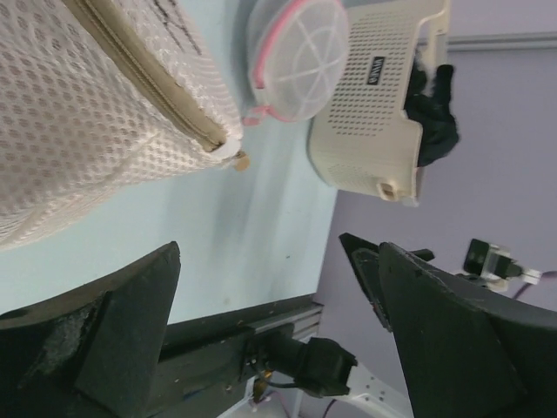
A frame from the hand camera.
> Checking: how far is point [53, 121] from my camera right now? (Unit: mm)
About 136 millimetres
> Compare point [174, 74] with point [373, 300]: which one is closer to the camera?
Point [174, 74]
> Tell me which of point [125, 312] and point [473, 276] is more distant from the lens.
Point [473, 276]
> Point [441, 171] or point [245, 383]: which one is nearer the camera?
Point [245, 383]
> Could you tell me how far apart point [441, 171] and point [473, 276] really are? (Unit: mm)
About 510 millimetres
> How much distance lies between point [245, 383] and point [373, 300], point to point? (Unit: mm)
About 349 millimetres
